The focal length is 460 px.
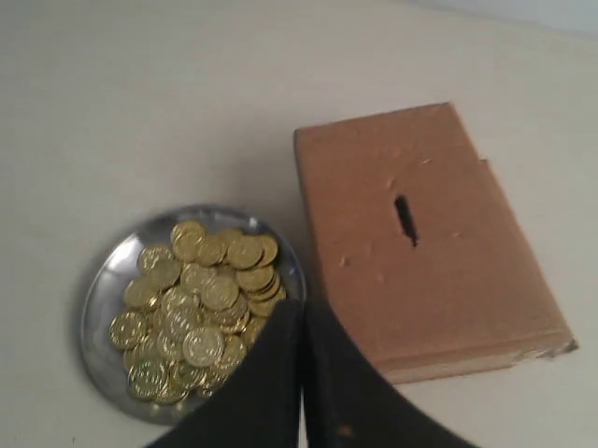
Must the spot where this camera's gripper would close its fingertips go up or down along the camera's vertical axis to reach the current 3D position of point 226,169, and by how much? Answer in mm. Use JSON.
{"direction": "up", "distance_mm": 74}

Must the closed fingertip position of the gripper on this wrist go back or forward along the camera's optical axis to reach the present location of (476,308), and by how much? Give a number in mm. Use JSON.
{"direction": "forward", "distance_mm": 165}

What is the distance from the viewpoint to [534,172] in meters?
0.460

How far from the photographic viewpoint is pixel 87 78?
1.985ft

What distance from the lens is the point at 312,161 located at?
36.2 centimetres

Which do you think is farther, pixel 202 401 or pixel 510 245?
pixel 202 401

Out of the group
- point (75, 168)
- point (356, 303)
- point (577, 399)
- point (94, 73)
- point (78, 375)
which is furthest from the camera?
point (94, 73)

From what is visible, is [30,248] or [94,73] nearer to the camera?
[30,248]

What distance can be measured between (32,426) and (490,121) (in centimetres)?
52.0

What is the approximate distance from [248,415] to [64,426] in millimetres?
389

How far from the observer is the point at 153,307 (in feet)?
1.359

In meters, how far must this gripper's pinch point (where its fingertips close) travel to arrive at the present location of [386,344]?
0.175

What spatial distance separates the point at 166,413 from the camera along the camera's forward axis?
1.210 ft

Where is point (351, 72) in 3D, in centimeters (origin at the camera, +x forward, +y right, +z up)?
(56.6, 6.7, 16.4)

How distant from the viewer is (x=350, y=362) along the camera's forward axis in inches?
3.34

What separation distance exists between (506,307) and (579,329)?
141 mm

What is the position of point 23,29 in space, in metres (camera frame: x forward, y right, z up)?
(0.679, -0.399, 0.259)

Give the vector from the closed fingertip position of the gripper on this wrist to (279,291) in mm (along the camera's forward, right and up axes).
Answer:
(291, -17, -43)

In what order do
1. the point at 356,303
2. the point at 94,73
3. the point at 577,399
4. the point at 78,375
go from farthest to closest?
1. the point at 94,73
2. the point at 78,375
3. the point at 577,399
4. the point at 356,303

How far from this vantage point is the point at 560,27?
1.860 ft

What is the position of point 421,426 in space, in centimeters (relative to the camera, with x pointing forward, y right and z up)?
(6.5, 1.8, -3.1)

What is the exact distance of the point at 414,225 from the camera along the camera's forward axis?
32.1 centimetres

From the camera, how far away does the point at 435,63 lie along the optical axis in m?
0.560

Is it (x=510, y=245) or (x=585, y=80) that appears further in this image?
(x=585, y=80)

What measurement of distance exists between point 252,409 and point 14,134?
1.985 ft

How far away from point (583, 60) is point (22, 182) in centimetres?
65.3

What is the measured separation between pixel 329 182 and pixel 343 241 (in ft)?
0.171
